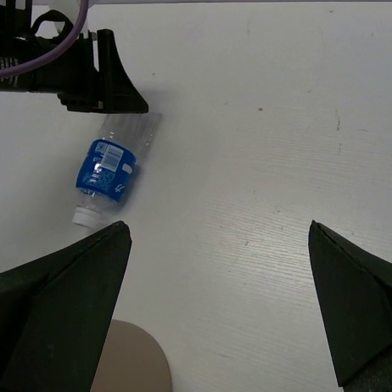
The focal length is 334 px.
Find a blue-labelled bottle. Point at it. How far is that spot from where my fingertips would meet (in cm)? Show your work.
Where the fingertips would meet: at (218, 230), depth ≈ 14.9 cm
Blue-labelled bottle: at (107, 170), depth ≈ 42.9 cm
Forward = object depth - fingertip depth = 42.9 - 14.9 = 28.0 cm
Right of the fingertips ≈ -15.6 cm
Down from the fingertips ≈ -4.7 cm
Total distance = sqrt(forward^2 + right^2 + down^2) = sqrt(28.0^2 + (-15.6)^2 + (-4.7)^2) = 32.4 cm
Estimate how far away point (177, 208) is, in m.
0.45
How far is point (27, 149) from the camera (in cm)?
55.9
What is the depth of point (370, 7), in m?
0.51
